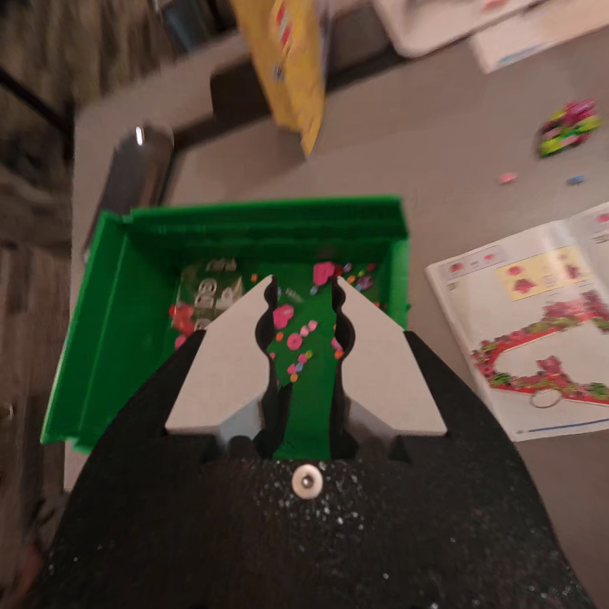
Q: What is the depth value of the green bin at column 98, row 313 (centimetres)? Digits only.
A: 25.1
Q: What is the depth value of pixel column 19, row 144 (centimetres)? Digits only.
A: 194.4
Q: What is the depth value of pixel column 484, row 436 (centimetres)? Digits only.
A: 6.1
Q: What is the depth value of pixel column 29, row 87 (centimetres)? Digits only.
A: 206.9
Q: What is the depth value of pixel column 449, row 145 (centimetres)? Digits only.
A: 28.6
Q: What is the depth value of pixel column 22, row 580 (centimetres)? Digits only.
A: 118.6
